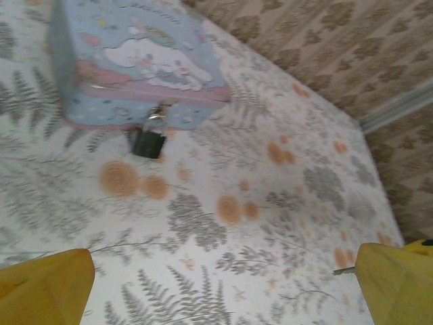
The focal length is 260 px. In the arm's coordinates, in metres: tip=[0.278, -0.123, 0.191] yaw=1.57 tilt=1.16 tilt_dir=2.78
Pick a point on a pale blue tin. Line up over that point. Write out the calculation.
Pale blue tin: at (136, 61)
Where the gripper would land: (85, 301)
Offset right in the image ≈ -0.027 m (measured in the arm's xy plane; from this camera angle, the point appears right of the landing spot)
Offset up in the image ≈ 0.197 m
Image right, in the arm's axes = (cos(yaw), sin(yaw)) = (cos(1.57), sin(1.57)) = (0.001, 1.000)
Image up, in the arm's axes = (-sin(yaw), cos(yaw)) = (-1.000, 0.001)
Move = offset right × image right + offset up × image up = -0.027 × (0.001, 1.000) + 0.197 × (-1.000, 0.001) = (-0.197, -0.027) m
Goal = tip + move = (0.278, -0.123) + (-0.197, -0.027) = (0.081, -0.150) m
Length of the move = √((-0.197)² + (-0.027)²) = 0.199 m
Lined up to begin with (within 0.02 m)? 0.199 ≥ 0.02, so no
